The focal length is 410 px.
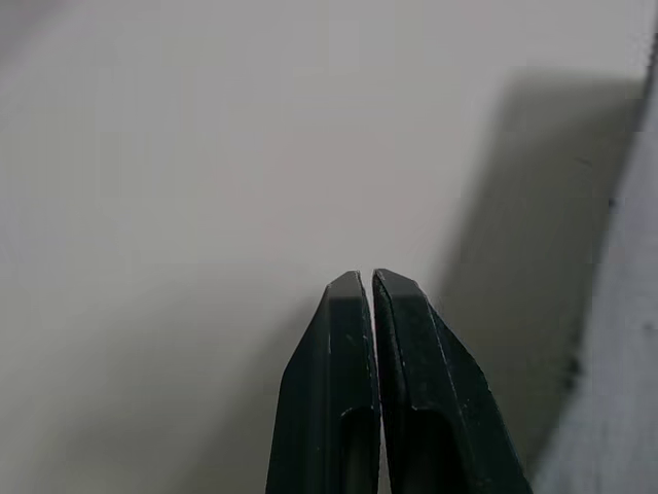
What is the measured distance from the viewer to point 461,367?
0.213ft

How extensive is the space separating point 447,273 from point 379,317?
0.135ft

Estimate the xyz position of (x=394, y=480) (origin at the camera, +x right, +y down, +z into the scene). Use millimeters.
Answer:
(12, 41, 71)

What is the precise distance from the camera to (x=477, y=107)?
0.460ft

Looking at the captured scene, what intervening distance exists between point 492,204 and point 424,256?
2.7 centimetres

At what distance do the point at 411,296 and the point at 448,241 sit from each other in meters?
0.047

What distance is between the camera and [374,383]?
0.063 meters

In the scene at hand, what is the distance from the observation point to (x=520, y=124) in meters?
0.132

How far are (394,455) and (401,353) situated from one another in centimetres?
1.7

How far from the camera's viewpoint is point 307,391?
2.49 inches

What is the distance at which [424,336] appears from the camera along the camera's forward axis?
0.226 ft

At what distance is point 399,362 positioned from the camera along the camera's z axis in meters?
0.065

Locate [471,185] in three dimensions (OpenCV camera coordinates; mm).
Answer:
(44, -19, 126)

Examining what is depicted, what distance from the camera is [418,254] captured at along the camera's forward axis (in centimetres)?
11.8

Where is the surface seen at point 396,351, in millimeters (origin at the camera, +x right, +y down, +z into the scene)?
(11, 17, 67)

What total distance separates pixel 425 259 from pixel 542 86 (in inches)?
2.98

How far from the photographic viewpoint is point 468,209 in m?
0.122
